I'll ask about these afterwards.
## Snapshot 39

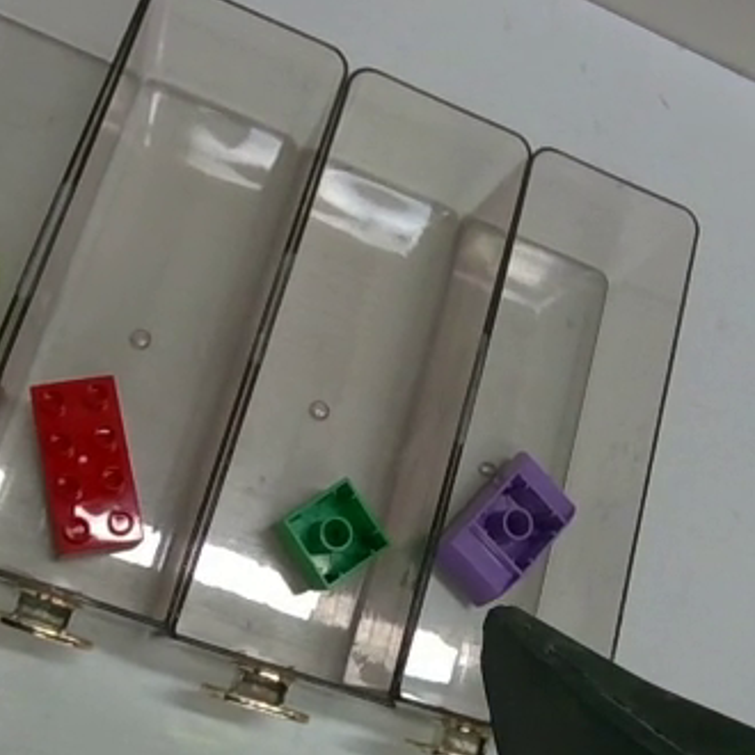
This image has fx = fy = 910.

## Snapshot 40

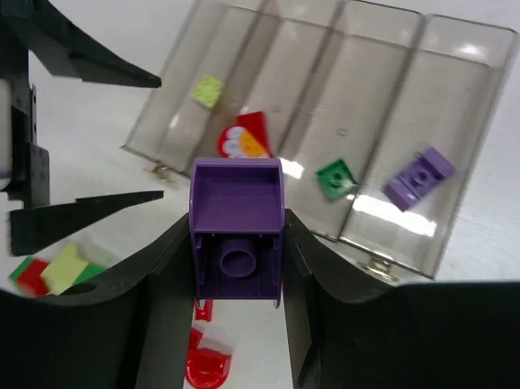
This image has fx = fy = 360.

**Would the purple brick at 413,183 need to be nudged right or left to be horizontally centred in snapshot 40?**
left

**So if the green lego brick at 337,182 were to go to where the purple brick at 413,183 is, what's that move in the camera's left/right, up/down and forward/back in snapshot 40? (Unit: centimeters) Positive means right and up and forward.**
(6.6, 0.0, -2.1)

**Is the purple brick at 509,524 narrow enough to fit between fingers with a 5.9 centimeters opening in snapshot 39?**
yes

